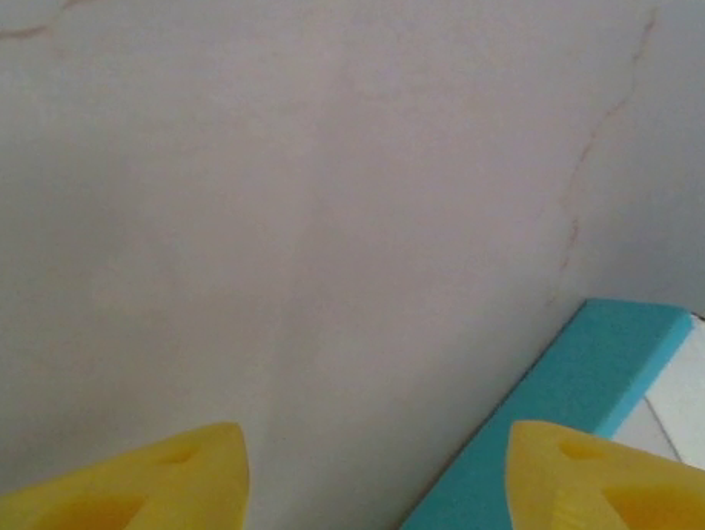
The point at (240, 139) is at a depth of 11 cm.
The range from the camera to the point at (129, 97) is 10 cm.
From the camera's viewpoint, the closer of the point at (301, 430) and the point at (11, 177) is the point at (11, 177).
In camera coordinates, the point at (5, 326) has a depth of 10 cm.
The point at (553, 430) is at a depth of 9 cm.
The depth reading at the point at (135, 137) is 10 cm.
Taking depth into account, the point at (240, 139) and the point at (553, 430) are 7 cm apart.
